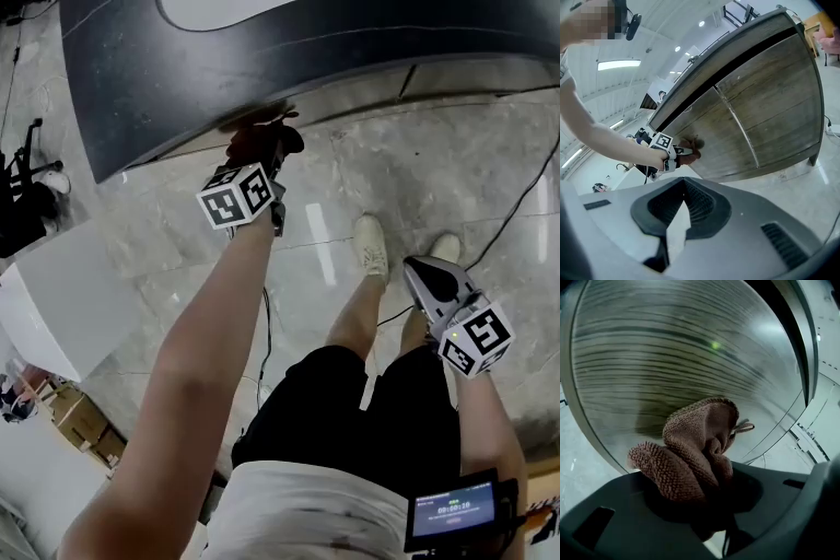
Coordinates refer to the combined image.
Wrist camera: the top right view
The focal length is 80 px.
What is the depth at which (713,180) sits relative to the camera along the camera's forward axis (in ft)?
1.904

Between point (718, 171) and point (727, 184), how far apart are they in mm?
280

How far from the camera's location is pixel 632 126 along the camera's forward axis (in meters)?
3.721

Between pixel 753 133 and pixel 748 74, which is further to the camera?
pixel 753 133

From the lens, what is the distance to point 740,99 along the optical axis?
0.818ft

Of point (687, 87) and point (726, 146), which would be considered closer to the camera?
point (687, 87)

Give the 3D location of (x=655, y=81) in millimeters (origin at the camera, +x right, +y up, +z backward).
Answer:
(-1757, 2448, -2652)

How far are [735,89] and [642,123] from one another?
17.404 feet

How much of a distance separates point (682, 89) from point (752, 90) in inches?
9.25

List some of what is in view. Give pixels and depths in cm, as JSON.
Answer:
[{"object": "cloth", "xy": [700, 143], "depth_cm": 40.0}]

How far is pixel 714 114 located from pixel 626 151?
337mm

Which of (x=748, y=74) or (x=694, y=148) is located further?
(x=694, y=148)

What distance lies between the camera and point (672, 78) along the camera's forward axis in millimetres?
3252

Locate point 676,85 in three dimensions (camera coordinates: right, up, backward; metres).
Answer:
(-0.077, 0.192, -0.248)

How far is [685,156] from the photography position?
377 millimetres

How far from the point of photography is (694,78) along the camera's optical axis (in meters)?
0.232

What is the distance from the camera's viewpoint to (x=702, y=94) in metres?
0.267

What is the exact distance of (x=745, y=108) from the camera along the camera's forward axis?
0.261m
